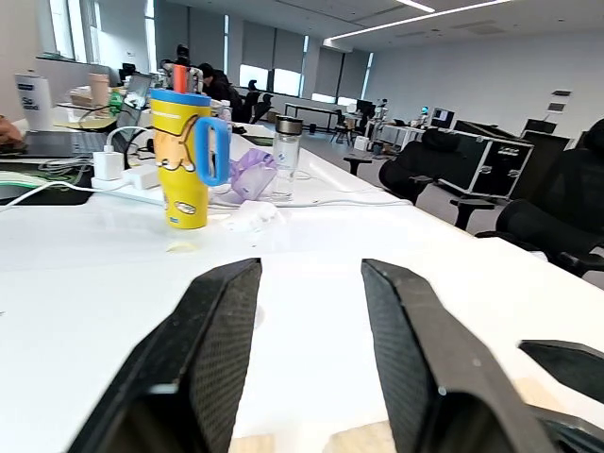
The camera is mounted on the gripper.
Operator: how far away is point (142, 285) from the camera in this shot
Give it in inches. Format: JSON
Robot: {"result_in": 12.3}
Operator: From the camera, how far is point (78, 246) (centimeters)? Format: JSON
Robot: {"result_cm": 35.5}
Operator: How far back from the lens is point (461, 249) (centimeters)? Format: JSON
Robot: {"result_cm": 53.2}
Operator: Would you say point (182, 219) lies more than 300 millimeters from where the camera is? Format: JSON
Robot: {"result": true}
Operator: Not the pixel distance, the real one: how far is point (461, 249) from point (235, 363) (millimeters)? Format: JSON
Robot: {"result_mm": 550}
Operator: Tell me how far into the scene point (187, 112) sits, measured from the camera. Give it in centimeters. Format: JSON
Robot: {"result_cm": 37.0}
